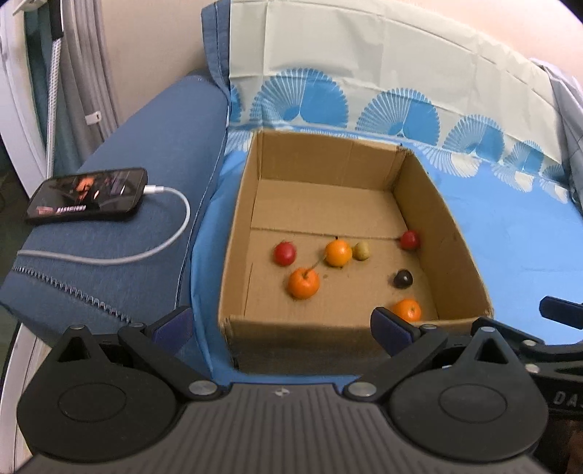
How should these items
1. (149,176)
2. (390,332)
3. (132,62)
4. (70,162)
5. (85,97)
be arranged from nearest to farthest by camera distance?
(390,332) < (149,176) < (85,97) < (70,162) < (132,62)

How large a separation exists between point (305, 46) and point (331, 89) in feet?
0.457

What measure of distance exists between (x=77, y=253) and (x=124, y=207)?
0.069 metres

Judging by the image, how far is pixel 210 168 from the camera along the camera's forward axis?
1.586ft

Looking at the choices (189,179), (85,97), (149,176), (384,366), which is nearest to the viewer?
(384,366)

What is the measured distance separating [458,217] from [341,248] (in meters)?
0.350

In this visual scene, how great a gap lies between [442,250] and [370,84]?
521mm

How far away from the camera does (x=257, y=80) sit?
1.956ft

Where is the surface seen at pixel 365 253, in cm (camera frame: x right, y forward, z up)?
(11.8, 38.5, -1.6)

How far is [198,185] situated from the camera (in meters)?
0.415

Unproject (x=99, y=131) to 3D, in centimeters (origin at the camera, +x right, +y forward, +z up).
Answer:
(-55.2, 61.5, 33.3)

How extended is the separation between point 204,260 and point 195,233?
52 millimetres

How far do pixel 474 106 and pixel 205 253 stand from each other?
881mm

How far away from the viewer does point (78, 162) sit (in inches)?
24.96

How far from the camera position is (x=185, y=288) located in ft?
1.126

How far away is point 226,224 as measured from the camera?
45.2cm

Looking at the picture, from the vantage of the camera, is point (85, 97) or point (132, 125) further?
point (85, 97)

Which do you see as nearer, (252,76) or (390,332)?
(390,332)

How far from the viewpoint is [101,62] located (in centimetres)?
62.4

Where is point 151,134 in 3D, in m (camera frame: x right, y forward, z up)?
(-0.217, 0.376, 0.177)

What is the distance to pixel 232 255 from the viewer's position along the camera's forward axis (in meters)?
0.266

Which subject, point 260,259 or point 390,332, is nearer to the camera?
point 390,332

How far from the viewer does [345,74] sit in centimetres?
60.3
